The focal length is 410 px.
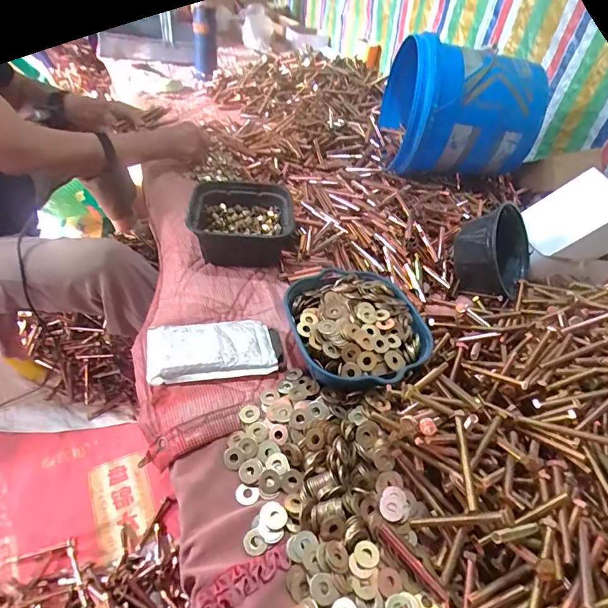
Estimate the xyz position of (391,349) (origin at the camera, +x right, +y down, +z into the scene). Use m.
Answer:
(0.114, 0.059, 0.536)

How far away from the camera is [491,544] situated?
0.41 m

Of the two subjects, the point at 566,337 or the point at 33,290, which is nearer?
the point at 566,337

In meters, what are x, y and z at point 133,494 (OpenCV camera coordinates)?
(-0.355, 0.396, 0.859)

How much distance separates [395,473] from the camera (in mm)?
465

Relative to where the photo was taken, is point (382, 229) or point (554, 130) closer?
point (382, 229)

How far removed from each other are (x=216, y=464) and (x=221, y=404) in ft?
0.24

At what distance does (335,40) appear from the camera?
206.5 centimetres

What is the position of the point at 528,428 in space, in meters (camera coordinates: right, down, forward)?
(0.268, 0.149, 0.494)

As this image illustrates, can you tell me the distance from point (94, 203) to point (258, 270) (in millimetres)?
786

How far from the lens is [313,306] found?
0.58 metres

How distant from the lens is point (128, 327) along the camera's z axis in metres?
0.84

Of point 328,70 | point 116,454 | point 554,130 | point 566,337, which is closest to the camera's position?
point 566,337

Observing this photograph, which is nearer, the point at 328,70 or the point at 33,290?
the point at 33,290

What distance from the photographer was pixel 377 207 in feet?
2.80

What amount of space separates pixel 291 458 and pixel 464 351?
0.970ft

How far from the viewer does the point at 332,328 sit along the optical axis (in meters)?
0.53

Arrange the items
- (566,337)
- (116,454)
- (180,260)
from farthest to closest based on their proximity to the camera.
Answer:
(116,454), (180,260), (566,337)

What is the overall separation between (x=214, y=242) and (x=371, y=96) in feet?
2.50

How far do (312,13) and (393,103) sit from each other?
1.78 metres

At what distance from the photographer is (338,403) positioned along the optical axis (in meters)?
0.51

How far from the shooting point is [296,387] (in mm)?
534

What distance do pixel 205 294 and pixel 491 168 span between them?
0.68 metres
